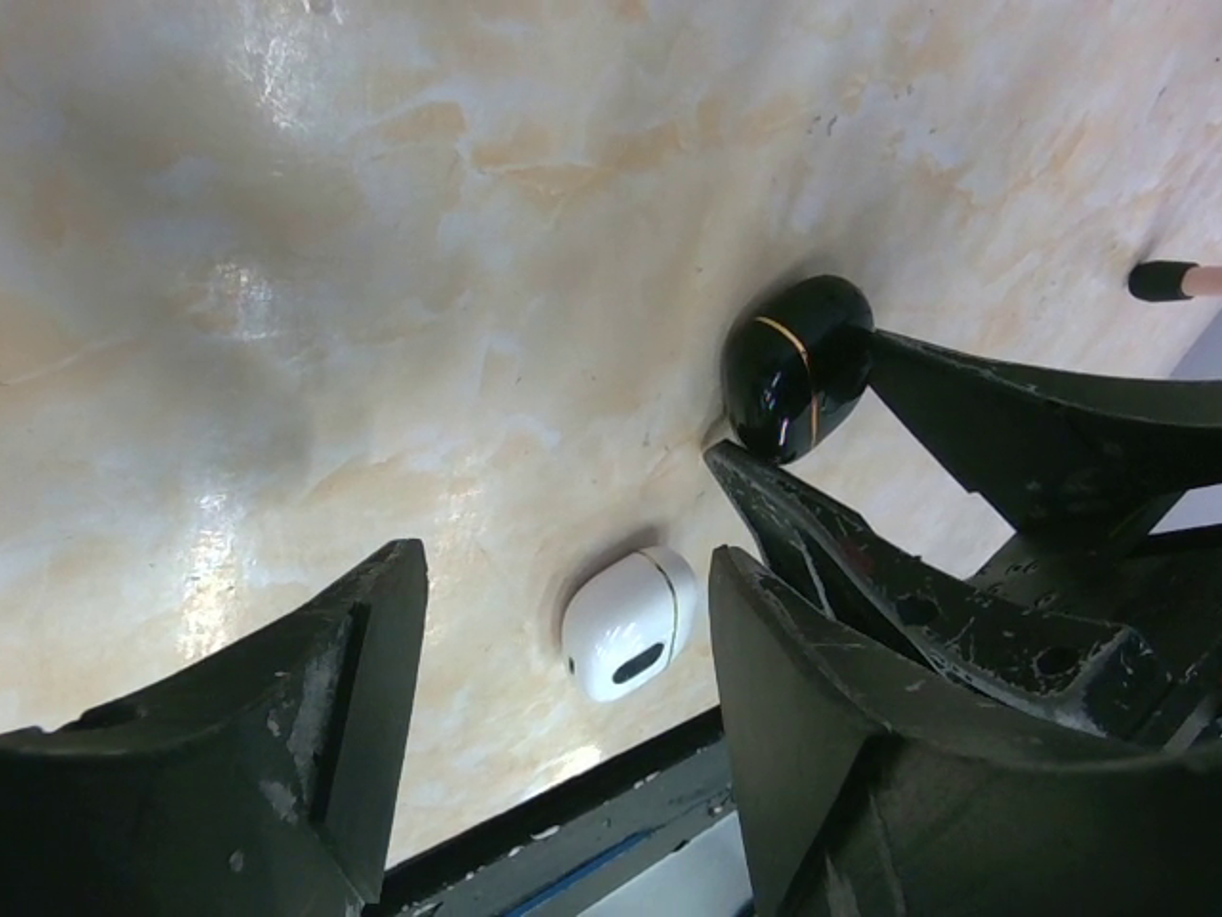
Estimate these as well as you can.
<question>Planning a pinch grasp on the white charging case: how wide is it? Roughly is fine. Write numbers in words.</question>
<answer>Forty-six millimetres.</answer>
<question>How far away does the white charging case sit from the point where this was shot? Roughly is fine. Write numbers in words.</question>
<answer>Two hundred thirty-five millimetres.</answer>
